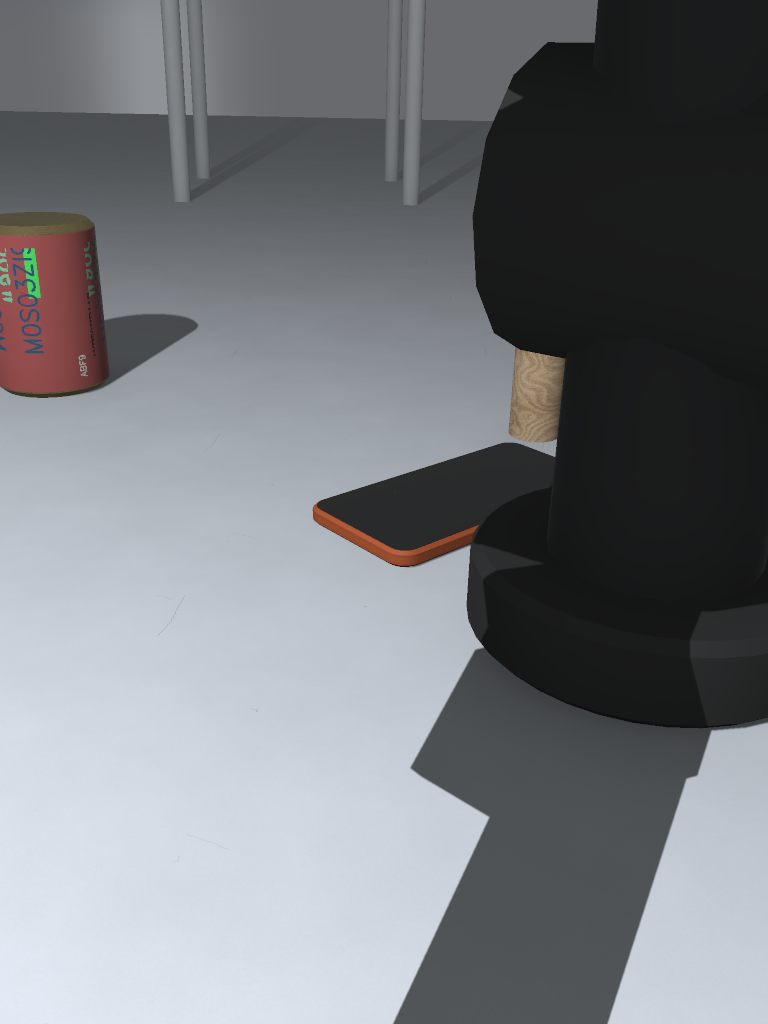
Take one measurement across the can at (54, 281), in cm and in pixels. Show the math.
Real span ~ 12.0 cm
Opposite edges: (54, 396), (55, 212)
Apparent span = sqrt((55 - 54)**2 + (396 - 212)**2) = 184 px
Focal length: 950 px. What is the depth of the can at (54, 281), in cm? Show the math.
Depth = focal length * real span / apparent span = 950 * 12.0 / 184 = 62.0 cm
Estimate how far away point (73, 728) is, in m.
0.317
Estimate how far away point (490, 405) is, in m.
0.638
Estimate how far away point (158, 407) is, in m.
0.619
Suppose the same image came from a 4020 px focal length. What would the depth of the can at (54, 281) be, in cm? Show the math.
Depth = focal length * real span / apparent span = 4020 * 12.0 / 184 = 262.2 cm
